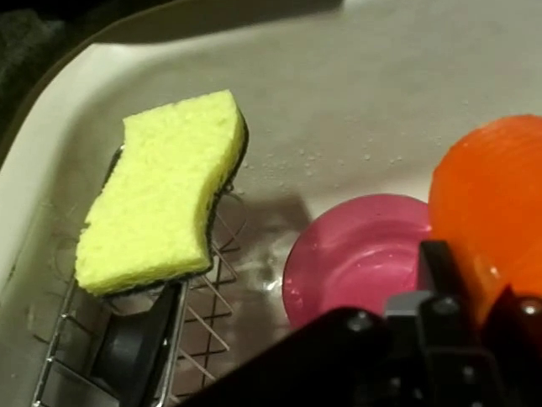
In this picture, how far from the camera is the spot at pixel 349,240 in m? A rough figure will do.
0.45 m.
In this picture, how far from the camera is the spot at pixel 371,26 in m? A rough figure will do.
0.37 m.
In this picture, how far from the camera is the spot at pixel 10,118 in m? A rough figure will do.
0.35 m.
